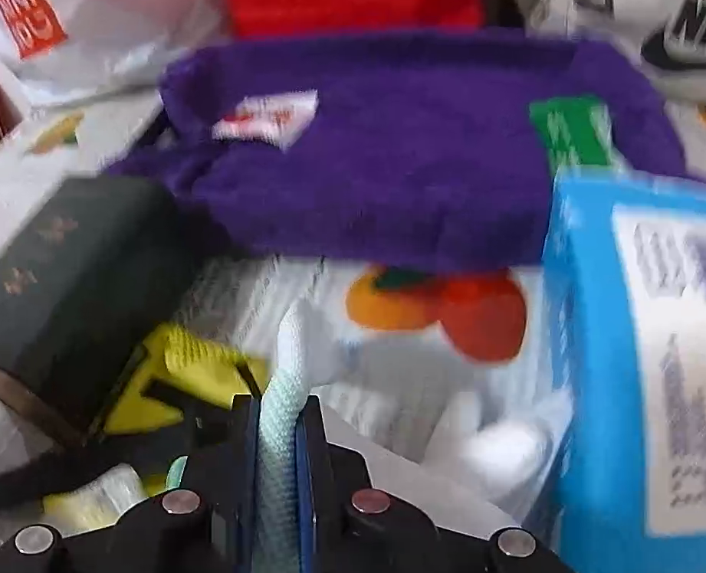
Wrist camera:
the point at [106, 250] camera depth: 18 centimetres.
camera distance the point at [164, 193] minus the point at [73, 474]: 5 centimetres.
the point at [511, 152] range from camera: 27 centimetres.
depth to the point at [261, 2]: 37 centimetres.
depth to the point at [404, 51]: 34 centimetres.
